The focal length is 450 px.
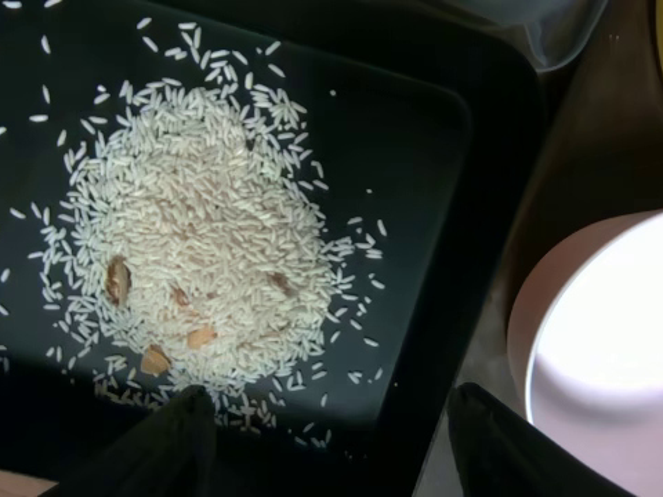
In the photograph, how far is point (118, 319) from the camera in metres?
0.191

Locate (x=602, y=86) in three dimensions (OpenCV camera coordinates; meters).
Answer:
(0.108, -0.065, 0.178)

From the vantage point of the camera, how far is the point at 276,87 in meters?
0.175

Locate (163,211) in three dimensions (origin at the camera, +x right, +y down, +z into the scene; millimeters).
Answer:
(-66, -14, 176)

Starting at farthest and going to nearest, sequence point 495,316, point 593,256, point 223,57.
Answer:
point 495,316
point 223,57
point 593,256

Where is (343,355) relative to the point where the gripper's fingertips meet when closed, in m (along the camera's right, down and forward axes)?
(0.007, 0.013, 0.103)

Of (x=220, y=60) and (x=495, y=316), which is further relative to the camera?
(x=495, y=316)

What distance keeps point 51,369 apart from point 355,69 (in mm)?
183

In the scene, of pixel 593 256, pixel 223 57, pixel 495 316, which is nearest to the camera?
pixel 593 256

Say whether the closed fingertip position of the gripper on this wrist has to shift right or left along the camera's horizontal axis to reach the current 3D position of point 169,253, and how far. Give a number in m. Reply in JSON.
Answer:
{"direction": "left", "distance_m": 0.063}

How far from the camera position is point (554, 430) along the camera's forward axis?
199mm

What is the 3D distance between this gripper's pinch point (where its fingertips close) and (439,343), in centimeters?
9.5

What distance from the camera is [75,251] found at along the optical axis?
0.607 feet

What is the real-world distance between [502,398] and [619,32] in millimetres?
159

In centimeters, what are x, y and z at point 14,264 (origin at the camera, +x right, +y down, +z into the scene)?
(-13.4, 0.7, 18.6)

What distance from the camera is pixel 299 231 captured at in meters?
0.184

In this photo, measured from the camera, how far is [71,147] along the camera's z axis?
177 millimetres

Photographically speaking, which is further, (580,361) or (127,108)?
(580,361)

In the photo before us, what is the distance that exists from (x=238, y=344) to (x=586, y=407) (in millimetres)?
161

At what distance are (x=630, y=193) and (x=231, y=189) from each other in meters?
0.165

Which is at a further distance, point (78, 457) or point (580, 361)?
point (580, 361)

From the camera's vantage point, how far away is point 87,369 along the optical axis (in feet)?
0.645

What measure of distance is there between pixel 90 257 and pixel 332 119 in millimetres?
115

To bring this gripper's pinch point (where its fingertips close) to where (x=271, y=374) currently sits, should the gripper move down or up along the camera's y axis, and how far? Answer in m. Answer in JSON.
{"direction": "down", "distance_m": 0.022}

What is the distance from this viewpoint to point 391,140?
7.10 inches

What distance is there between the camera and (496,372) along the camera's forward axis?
0.202 m

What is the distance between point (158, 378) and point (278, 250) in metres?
0.081
